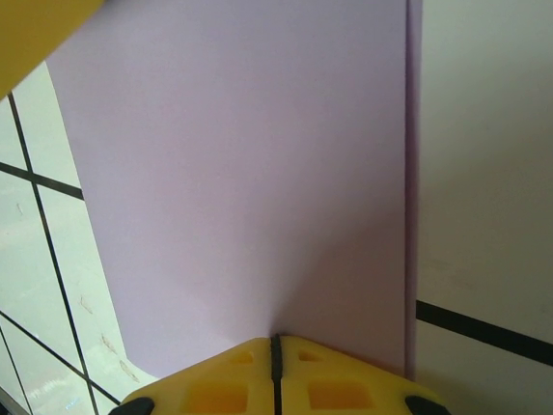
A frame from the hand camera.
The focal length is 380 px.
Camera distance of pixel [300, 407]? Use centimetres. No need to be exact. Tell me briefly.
The camera is separated from pixel [300, 407] by 6 cm.
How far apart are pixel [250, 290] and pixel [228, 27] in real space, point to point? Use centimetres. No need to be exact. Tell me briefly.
From pixel [250, 290] to pixel [228, 27] it is 6 cm.
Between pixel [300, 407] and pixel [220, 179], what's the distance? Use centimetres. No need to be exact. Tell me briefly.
The straight-line distance between pixel [300, 407] and pixel [220, 179] is 5 cm.
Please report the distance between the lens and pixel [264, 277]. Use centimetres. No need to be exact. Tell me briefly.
The depth of pixel [264, 277] is 9 cm.
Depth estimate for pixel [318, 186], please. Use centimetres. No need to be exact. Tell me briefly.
Pixel [318, 186] appears at a camera distance of 7 cm.
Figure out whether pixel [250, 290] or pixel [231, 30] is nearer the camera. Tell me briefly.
Looking at pixel [231, 30] and pixel [250, 290], what sits nearer the lens is pixel [231, 30].
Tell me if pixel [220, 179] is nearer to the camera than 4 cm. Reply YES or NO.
NO
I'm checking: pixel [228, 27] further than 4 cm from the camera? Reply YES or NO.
YES
